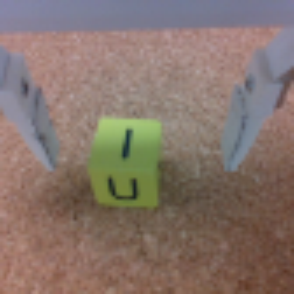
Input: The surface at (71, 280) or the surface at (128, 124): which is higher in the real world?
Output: surface at (128, 124)
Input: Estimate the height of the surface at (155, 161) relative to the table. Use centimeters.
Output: 3.3
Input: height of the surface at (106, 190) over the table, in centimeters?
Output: 1.7
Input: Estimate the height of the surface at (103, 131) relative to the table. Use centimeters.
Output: 3.5
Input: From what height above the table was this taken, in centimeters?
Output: 17.7
